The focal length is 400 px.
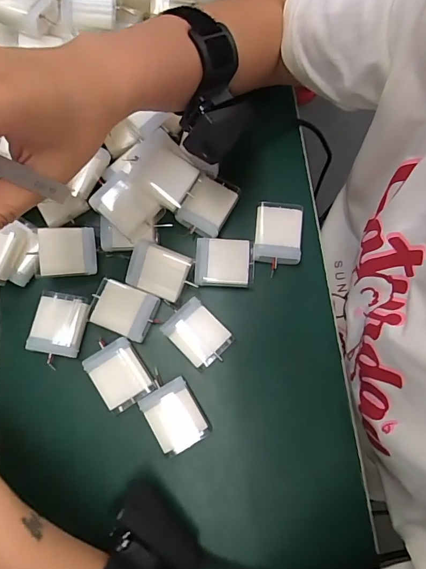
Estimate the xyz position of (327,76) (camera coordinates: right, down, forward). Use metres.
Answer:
(0.089, -0.161, 0.307)

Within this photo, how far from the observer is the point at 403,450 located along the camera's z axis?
25.3 centimetres

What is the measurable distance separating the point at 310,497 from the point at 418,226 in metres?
0.221

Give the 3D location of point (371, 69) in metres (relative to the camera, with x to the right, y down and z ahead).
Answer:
(0.110, -0.149, 0.276)

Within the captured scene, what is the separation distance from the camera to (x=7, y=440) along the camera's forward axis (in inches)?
13.22

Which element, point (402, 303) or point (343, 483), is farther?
point (343, 483)

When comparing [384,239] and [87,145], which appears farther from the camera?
[384,239]

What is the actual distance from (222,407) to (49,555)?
0.511 ft

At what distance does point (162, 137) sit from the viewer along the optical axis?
348 mm

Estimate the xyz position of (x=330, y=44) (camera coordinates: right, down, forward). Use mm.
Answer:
(86, -176, 292)

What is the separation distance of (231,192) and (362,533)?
294 millimetres

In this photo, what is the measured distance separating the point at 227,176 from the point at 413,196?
159mm

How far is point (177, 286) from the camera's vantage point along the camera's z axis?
0.335 metres

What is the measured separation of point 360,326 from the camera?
1.071 feet

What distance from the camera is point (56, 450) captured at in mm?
346

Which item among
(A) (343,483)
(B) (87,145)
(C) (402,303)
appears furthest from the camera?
(A) (343,483)

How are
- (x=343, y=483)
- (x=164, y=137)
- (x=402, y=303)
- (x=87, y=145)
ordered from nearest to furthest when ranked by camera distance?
1. (x=87, y=145)
2. (x=402, y=303)
3. (x=343, y=483)
4. (x=164, y=137)

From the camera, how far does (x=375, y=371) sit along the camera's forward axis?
282mm

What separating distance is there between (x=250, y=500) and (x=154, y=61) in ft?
1.068

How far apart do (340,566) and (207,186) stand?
32.0cm

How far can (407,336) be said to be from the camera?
0.247 m

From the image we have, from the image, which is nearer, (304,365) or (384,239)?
(384,239)

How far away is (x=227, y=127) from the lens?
0.293 metres
